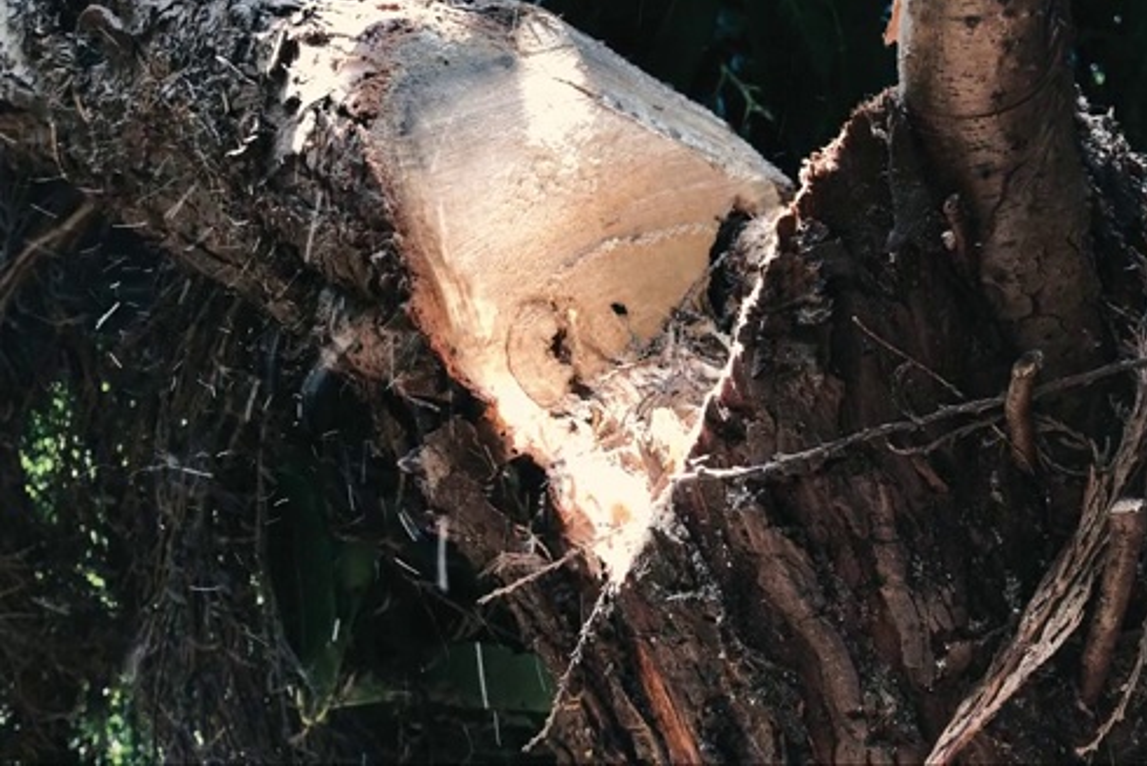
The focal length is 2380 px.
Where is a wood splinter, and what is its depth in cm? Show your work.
Location: (1113, 593)
Edge pixels: (1087, 706), (1134, 500)
Span in the image = sqrt((1134 - 1087)^2 + (706 - 500)^2) = 211 px
Actual span ≈ 11.6 cm
Depth = focal length * actual span / span in the image = 2380 * 11.6 / 211 = 130.8 cm
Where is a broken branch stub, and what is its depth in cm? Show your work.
Location: (551, 233)
Edge pixels: (429, 3), (668, 476)
Span in the image = sqrt((668 - 429)^2 + (476 - 3)^2) = 530 px
Actual span ≈ 32.5 cm
Depth = focal length * actual span / span in the image = 2380 * 32.5 / 530 = 145.9 cm
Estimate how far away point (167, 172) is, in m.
1.66
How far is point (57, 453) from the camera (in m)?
2.12
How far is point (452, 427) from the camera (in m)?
1.41
